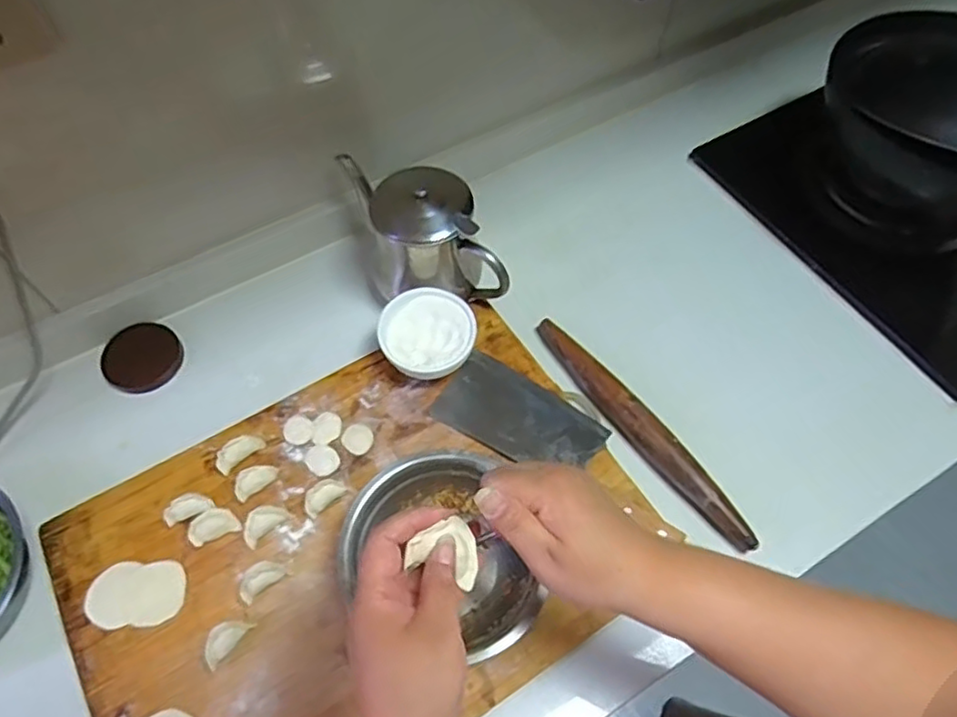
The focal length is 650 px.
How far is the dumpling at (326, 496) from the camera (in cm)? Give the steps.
Endpoints: (305, 512), (343, 481)
True span ≈ 4.6 cm
Span in pixels = √((343 − 305)² + (512 − 481)²) = 49 px
Depth = focal length × true span ÷ span in pixels = 650 × 4.6 ÷ 49 = 61.0 cm
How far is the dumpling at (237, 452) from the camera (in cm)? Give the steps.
Endpoints: (217, 470), (259, 437)
True span ≈ 5.2 cm
Span in pixels = √((259 − 217)² + (470 − 437)²) = 53 px
Depth = focal length × true span ÷ span in pixels = 650 × 5.2 ÷ 53 = 63.8 cm
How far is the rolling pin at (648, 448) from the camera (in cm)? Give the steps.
Endpoints: (541, 321), (754, 550)
True span ≈ 32.2 cm
Span in pixels = √((754 − 541)² + (550 − 321)²) = 313 px
Depth = focal length × true span ÷ span in pixels = 650 × 32.2 ÷ 313 = 66.9 cm
